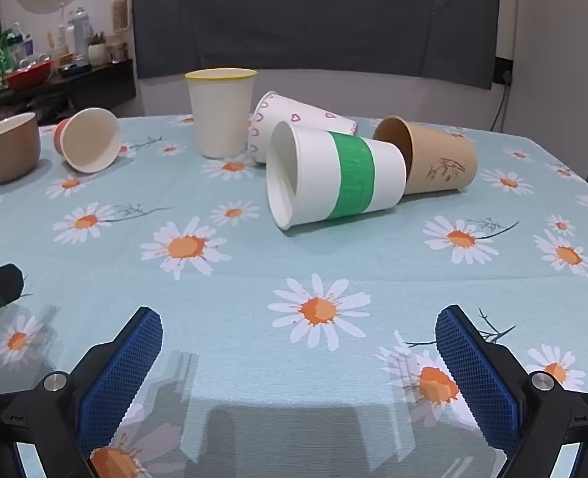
* **orange-banded cup position in the image:** [91, 145]
* **Distance (the spot at [230, 321], the green-banded cup at [334, 181]):** 109 millimetres.
* **sensor-to-spot at [499, 237] distance:** 240 millimetres.
* **tan mug (x, y):** [4, 147]
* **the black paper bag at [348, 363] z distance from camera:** Not found.
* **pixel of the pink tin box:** Not in frame.
